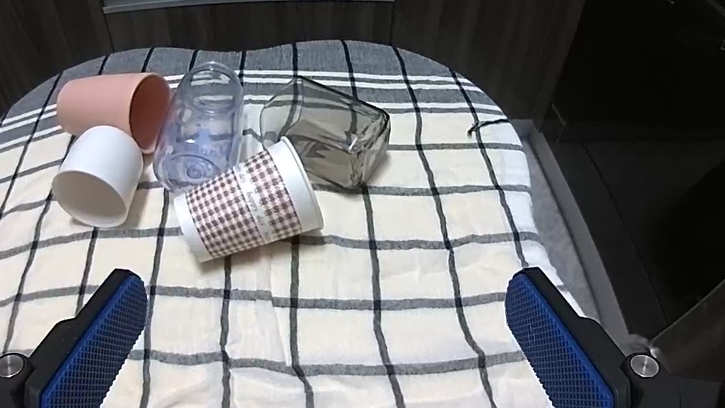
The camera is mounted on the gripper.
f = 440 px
Which way would a fan aimed from the white paper cup at 97,177 at the brown-checked paper cup at 258,203 push the air, right or left as seen by the camera?
A) right
B) left
Answer: A
Which way in the image should the brown-checked paper cup at 258,203 be dragged so it ends up nearer the white paper cup at 97,177, left or right?
A) left
B) right
Answer: A
